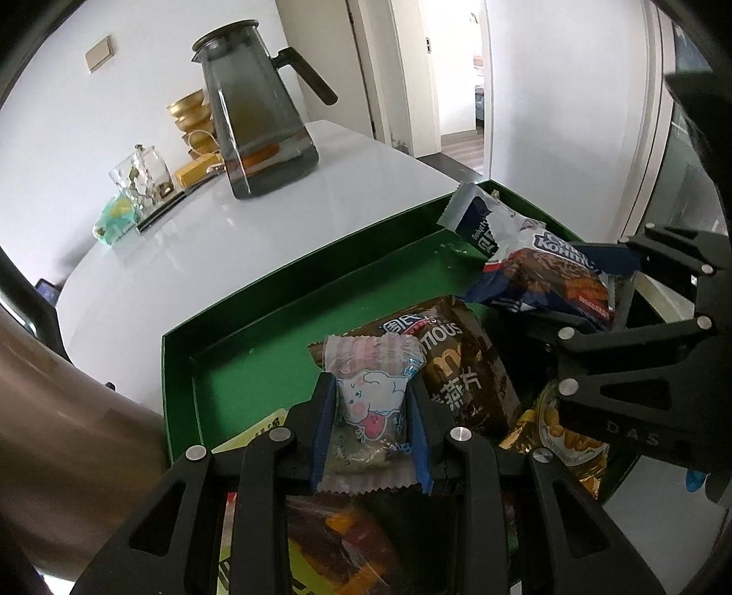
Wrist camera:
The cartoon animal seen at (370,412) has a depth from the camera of 99 mm.
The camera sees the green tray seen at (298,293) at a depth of 199 mm.
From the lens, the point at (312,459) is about 69 mm away.
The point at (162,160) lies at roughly 439 mm from the camera.
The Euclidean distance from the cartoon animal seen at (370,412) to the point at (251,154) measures 338 mm.
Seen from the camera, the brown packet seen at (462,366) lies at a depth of 116 mm.
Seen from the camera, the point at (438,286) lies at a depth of 193 mm.
